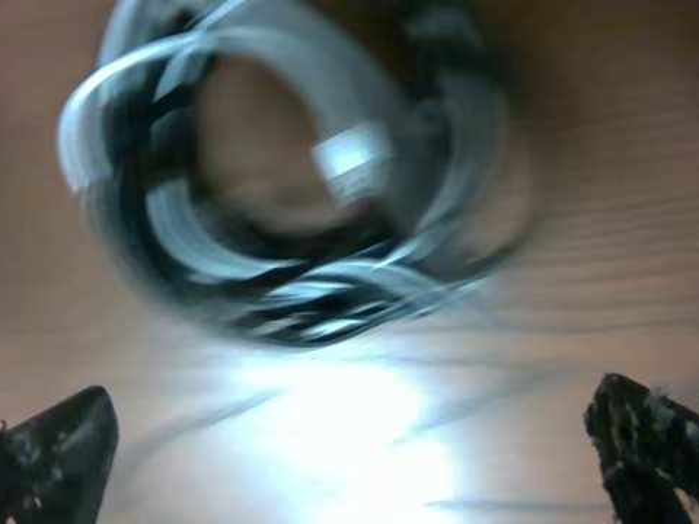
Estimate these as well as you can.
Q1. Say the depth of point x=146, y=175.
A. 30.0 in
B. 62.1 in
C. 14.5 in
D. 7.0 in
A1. D

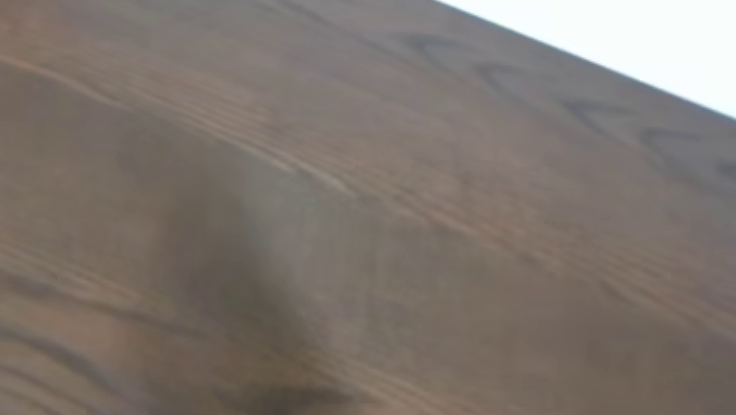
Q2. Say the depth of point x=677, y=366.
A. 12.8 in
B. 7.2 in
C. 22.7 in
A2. C

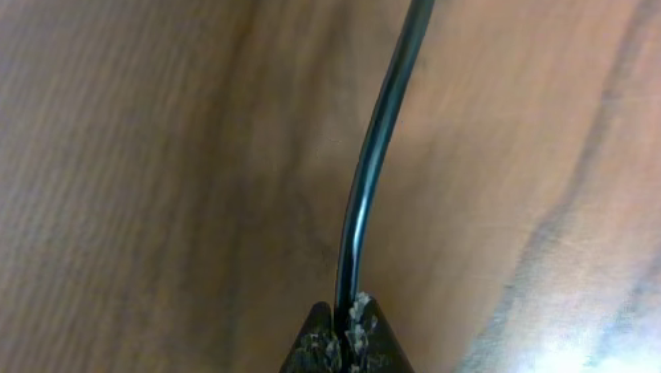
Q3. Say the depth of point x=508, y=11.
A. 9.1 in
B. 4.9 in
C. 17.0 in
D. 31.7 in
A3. B

